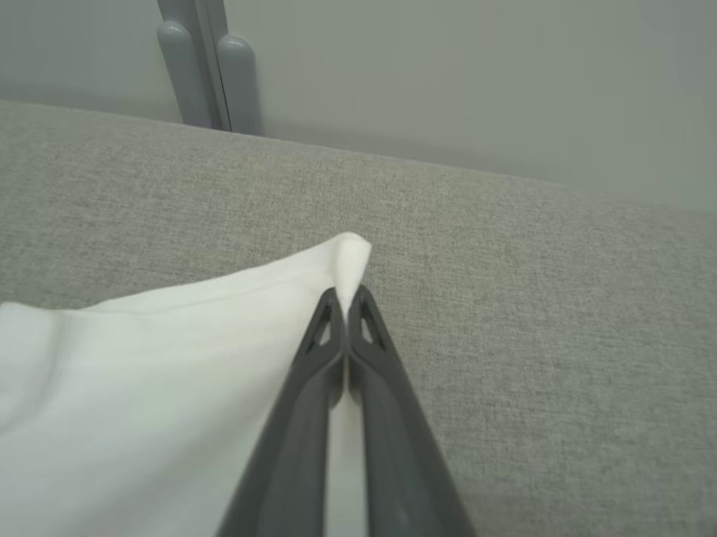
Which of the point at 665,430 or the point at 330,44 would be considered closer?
the point at 665,430

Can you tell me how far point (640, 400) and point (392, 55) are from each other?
35.5 cm

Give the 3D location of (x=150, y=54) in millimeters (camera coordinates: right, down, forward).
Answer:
(-232, -240, 388)

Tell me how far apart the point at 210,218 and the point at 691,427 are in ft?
0.676

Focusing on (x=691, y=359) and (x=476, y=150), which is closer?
(x=691, y=359)

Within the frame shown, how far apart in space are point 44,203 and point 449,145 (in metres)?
0.419

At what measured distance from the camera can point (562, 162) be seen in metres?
0.444

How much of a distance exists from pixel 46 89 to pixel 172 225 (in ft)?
1.684

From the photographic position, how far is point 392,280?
150mm

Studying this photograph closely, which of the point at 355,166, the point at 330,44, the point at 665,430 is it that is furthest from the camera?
the point at 330,44

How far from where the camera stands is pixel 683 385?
0.153m

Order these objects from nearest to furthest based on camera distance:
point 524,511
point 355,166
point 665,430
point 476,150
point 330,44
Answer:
point 524,511 < point 665,430 < point 355,166 < point 330,44 < point 476,150

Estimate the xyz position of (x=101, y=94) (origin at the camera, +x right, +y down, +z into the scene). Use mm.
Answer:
(-336, -229, 450)

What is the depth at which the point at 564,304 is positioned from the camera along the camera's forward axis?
160mm

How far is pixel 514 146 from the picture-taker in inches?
17.29

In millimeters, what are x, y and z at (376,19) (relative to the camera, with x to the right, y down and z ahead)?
(17, -239, 350)

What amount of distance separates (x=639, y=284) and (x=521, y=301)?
6.6 cm

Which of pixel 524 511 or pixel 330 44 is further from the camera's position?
pixel 330 44

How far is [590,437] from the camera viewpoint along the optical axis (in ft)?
0.439

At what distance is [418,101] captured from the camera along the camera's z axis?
41.6cm

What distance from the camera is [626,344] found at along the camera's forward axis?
0.513ft

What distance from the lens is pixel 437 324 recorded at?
0.470 ft

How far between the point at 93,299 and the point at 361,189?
0.120m
